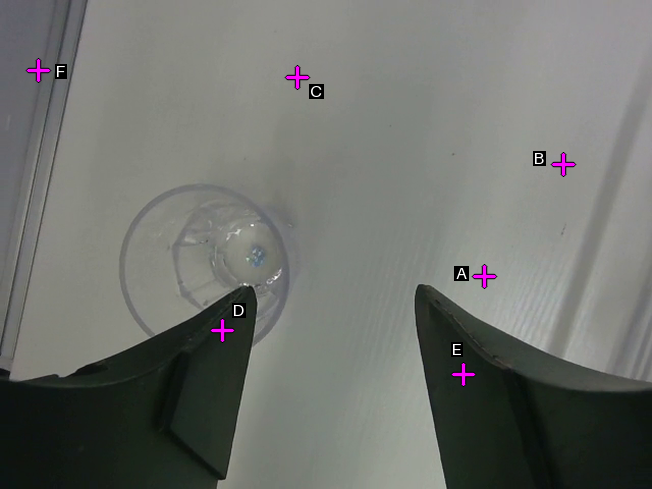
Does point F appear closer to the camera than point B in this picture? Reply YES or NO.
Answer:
NO
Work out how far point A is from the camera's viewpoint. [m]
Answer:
0.260 metres
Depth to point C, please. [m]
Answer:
0.263 metres
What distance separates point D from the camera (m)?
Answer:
0.108 metres
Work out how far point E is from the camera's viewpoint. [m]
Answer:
0.094 metres
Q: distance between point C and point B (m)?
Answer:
0.180 metres
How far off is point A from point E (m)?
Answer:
0.181 metres
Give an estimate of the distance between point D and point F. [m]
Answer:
0.311 metres
